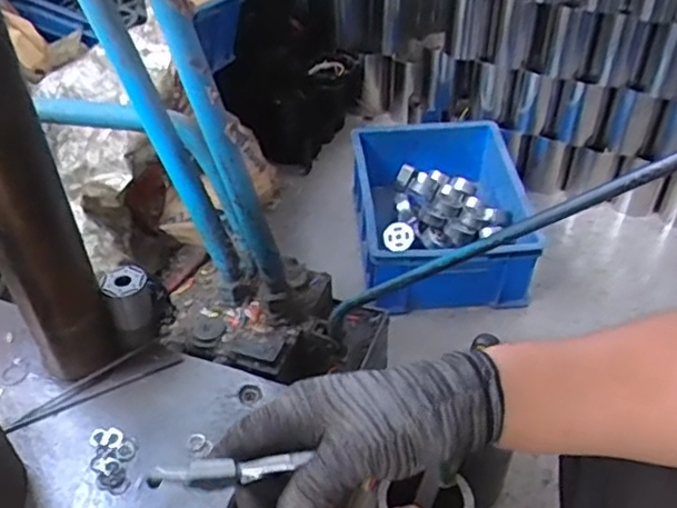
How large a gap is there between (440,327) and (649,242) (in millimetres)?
467

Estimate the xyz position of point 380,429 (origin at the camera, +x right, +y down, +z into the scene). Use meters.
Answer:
(0.023, 0.094, 0.369)

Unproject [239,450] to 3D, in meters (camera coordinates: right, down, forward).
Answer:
(-0.058, 0.115, 0.396)

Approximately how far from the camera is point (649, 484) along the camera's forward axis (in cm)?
47.6

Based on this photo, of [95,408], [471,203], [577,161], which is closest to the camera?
[95,408]

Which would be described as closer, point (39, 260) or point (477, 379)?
point (477, 379)

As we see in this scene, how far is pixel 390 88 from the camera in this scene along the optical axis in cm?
176.3

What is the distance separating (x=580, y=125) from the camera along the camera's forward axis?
1448 millimetres

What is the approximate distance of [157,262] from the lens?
821 millimetres

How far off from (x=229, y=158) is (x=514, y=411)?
13.67 inches

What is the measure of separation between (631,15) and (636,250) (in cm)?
43.3

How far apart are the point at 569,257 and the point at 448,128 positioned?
362mm

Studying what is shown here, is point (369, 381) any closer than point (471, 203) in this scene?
Yes

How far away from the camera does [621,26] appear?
128.2 centimetres

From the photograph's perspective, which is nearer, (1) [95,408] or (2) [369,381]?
(2) [369,381]

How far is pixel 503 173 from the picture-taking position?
134.7cm

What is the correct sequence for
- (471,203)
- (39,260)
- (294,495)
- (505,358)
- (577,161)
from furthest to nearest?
(577,161) → (471,203) → (39,260) → (505,358) → (294,495)

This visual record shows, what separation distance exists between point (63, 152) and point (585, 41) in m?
0.974

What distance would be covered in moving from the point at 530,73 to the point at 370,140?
0.332 m

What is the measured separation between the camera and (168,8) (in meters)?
0.539

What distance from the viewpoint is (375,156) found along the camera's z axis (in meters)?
1.512

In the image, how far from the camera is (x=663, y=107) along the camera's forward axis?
1.304m

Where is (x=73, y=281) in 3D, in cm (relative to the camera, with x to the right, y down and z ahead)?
(-20.7, 2.2, 53.3)
